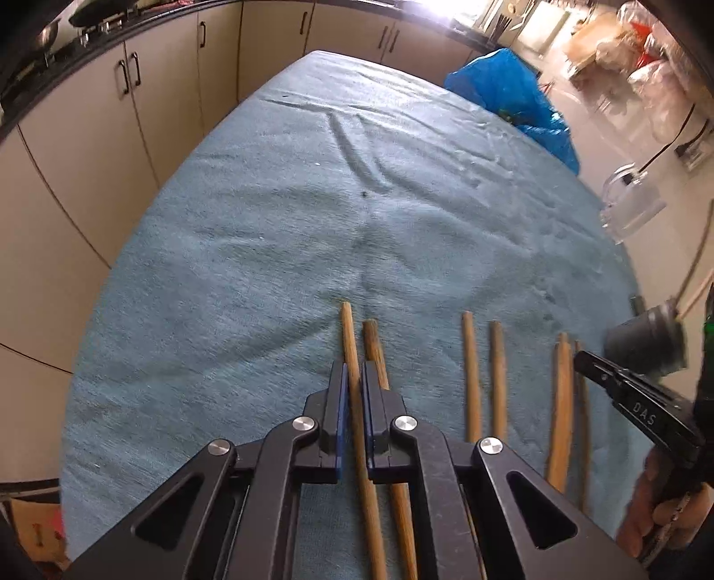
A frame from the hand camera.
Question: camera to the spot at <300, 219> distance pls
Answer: 15.9 centimeters, roughly.

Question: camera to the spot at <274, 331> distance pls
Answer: 12.9 centimeters, roughly.

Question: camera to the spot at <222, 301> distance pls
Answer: 12.7 centimeters, roughly.

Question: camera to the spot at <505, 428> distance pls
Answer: 14.0 centimeters, roughly.

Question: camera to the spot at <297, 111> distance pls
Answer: 20.8 centimeters, roughly.

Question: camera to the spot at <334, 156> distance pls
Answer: 19.2 centimeters, roughly.

